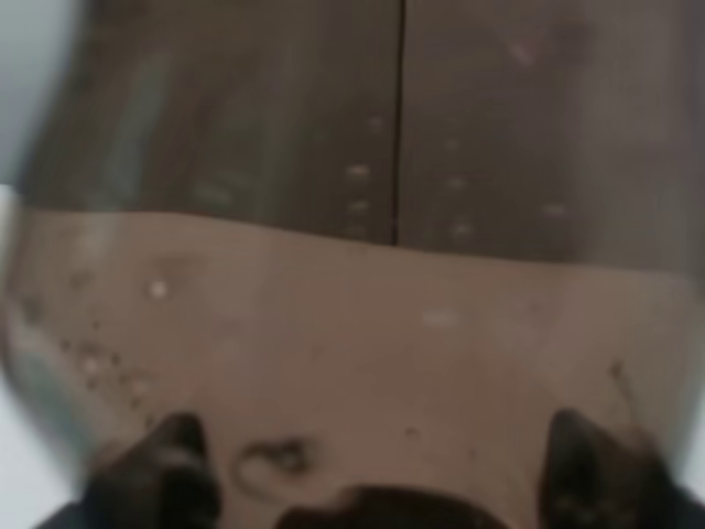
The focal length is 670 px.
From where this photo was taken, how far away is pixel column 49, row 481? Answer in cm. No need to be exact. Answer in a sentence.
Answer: Looking through the camera, pixel column 49, row 481 is about 25 centimeters away.
